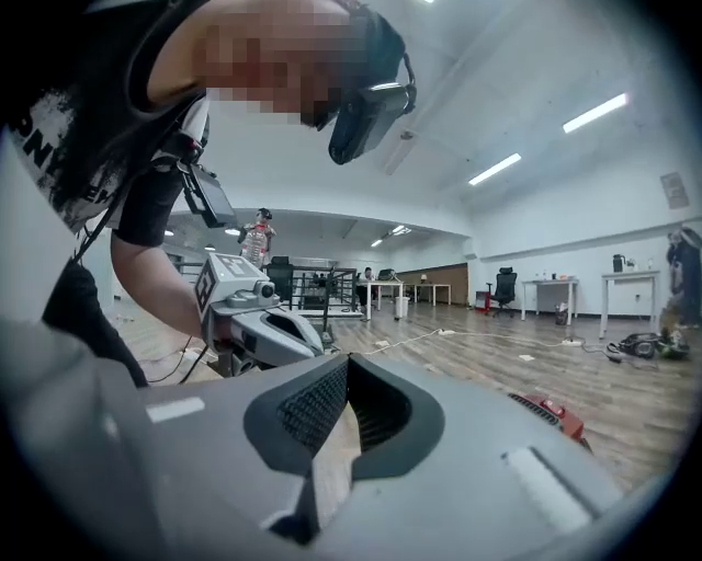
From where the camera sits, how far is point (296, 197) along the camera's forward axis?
3178mm

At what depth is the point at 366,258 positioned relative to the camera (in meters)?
5.75

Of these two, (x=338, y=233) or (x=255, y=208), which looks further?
(x=338, y=233)

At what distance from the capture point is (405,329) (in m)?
2.38

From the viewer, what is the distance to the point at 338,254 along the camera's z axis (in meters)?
5.58

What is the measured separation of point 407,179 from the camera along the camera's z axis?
390.8 centimetres

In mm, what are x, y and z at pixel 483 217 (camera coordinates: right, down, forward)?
(3898, -1701, 3966)

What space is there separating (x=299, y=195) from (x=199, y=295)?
3.59 meters

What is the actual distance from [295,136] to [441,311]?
536.0cm

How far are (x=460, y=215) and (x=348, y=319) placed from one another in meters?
4.43

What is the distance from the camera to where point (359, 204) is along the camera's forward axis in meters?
3.54

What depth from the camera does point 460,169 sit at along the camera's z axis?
320.0 cm

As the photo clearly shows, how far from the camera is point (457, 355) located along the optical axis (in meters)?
1.33

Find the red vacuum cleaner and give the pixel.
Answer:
[554,415]

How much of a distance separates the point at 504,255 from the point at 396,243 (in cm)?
352.6

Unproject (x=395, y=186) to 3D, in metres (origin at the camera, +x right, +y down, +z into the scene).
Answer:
(1.129, -2.234, 3.817)

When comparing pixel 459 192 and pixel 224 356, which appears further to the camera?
pixel 459 192

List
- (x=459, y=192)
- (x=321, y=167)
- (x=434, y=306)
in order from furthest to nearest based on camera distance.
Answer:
(x=434, y=306) > (x=459, y=192) > (x=321, y=167)
